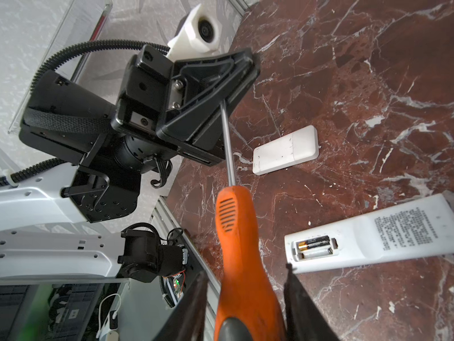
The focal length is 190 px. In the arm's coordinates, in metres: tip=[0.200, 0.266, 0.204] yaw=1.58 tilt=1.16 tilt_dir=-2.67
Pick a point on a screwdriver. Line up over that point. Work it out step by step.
Screwdriver: pixel (250, 284)
Going straight down, the gripper lands at: (367, 281)
Error right in the image ≈ 0.023 m, ignoring height (the point only appears left of the landing spot because of the viewpoint)
Error up in the image ≈ -0.001 m
Image right, in the arm's axes = (cos(yaw), sin(yaw)) = (cos(1.58), sin(1.58)) = (-0.009, 1.000)
Image up, in the arm's axes = (-sin(yaw), cos(yaw)) = (-1.000, -0.009)
Move = error right * image right + error up * image up = 0.023 * (-0.009, 1.000) + (-0.001) * (-1.000, -0.009) = (0.001, 0.023) m
New position = tip + move = (0.200, 0.266) + (0.001, 0.023) = (0.201, 0.289) m
Distance to move = sqrt(0.001^2 + 0.023^2) = 0.023 m
Lined up already (within 0.02 m)? 0.023 >= 0.02, so no
